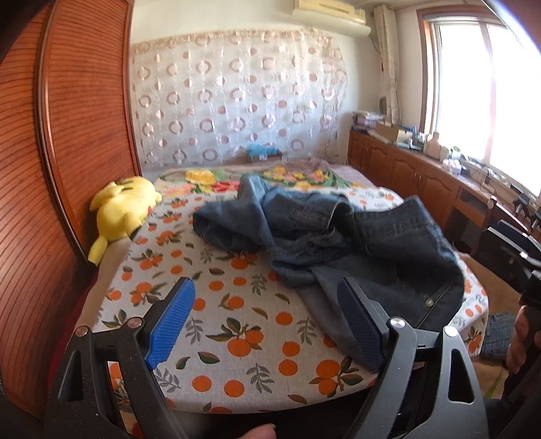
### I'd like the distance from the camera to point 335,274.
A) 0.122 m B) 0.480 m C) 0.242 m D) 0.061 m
C

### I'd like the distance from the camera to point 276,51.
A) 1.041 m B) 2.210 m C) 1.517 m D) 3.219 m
C

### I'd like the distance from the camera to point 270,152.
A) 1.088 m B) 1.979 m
B

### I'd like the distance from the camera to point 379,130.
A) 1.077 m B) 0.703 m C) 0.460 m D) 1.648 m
D

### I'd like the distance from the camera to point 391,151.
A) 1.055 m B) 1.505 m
B

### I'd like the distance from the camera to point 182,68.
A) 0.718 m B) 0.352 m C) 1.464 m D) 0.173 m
C

